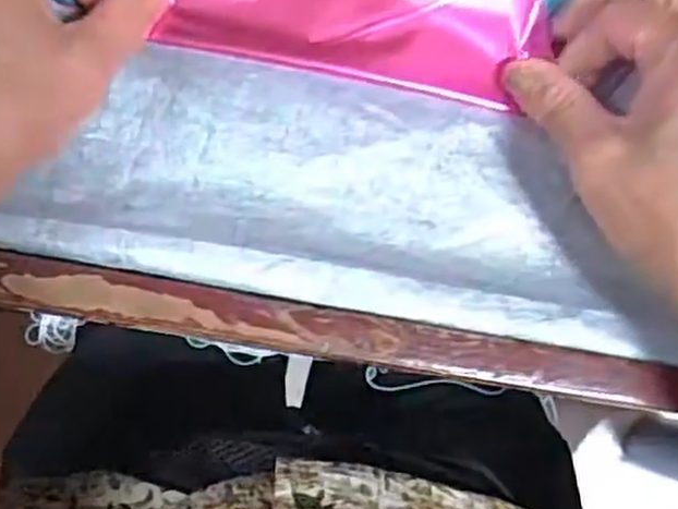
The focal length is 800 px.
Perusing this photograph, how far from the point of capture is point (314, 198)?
35.6 cm

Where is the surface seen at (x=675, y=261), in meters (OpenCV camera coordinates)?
(0.122, 0.005, 0.315)

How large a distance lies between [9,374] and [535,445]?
559 mm

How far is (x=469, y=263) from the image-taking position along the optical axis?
360 mm

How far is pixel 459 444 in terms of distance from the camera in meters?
0.484

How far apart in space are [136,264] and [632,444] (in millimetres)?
781

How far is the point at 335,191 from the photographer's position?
1.177ft

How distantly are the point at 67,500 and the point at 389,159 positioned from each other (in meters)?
0.229

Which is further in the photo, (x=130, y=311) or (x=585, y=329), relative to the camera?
(x=585, y=329)

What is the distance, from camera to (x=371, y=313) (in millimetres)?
343

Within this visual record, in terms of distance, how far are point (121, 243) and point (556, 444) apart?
33.1cm

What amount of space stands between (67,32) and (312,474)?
20.6 cm

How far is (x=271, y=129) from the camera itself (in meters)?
0.354

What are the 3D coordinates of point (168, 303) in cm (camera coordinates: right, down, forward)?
(-7.1, 2.1, 32.6)

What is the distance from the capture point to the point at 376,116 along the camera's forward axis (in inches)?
14.35

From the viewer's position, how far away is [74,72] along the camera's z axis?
0.299 m

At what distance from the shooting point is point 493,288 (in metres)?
0.360

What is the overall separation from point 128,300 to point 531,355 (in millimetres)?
172

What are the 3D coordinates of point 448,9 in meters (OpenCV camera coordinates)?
(0.045, -0.103, 0.372)
